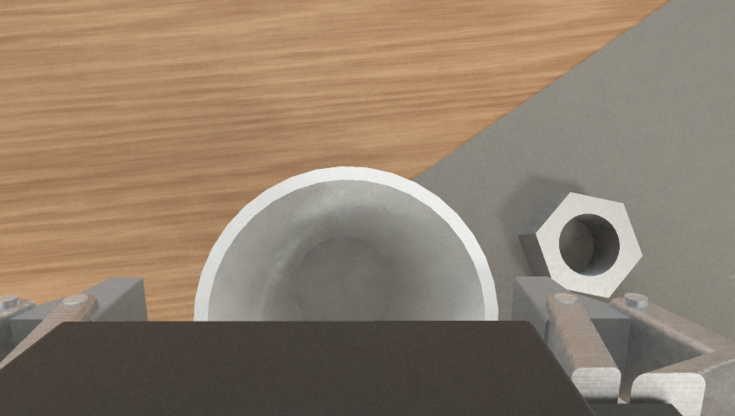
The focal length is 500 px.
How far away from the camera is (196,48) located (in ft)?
0.720

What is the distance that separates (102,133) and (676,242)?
25.6 centimetres

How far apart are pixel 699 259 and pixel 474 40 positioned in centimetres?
14.0

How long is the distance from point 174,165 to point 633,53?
0.212 meters

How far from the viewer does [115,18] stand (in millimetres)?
219

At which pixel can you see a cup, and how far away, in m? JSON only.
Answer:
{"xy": [346, 255], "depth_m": 0.210}

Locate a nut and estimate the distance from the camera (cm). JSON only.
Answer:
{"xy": [604, 232], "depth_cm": 21.0}

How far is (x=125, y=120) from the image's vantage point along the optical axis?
0.215 meters

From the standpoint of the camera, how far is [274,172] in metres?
0.217

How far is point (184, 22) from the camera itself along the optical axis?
0.722 ft

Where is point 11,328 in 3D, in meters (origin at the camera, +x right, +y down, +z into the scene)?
(-0.075, 0.026, 0.106)

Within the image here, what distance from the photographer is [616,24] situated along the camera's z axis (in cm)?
23.1

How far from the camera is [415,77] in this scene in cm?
22.4

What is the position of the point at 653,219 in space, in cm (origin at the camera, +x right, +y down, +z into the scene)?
(12.8, 0.5, 22.3)

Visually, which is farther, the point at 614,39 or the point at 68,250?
the point at 614,39

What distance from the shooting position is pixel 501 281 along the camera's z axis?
217mm

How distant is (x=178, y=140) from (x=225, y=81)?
33mm
